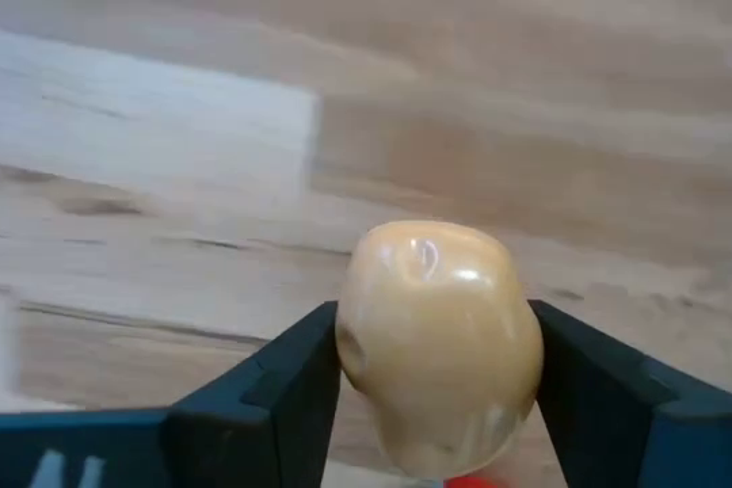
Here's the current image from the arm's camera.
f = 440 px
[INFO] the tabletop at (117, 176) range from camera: 153 mm
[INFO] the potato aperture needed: 40 mm
